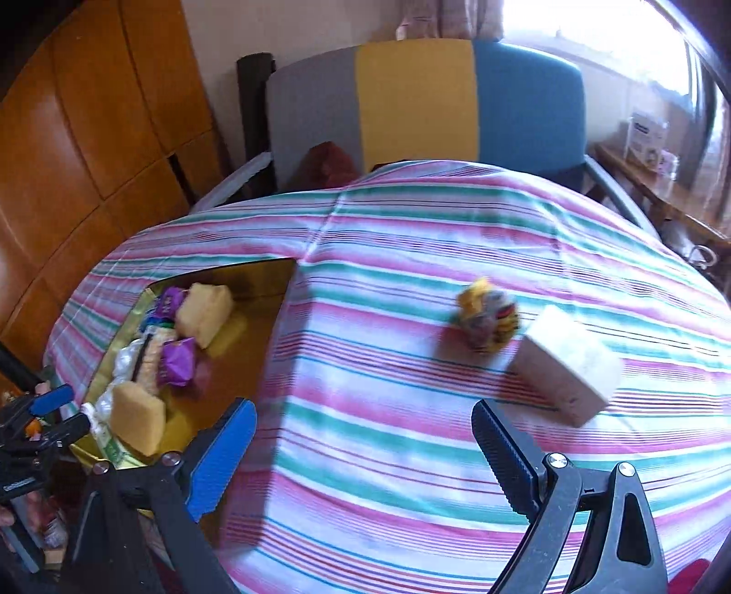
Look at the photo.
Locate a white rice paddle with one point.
I can't find the white rice paddle in this picture.
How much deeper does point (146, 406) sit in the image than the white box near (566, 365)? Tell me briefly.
It's 34 millimetres deeper.
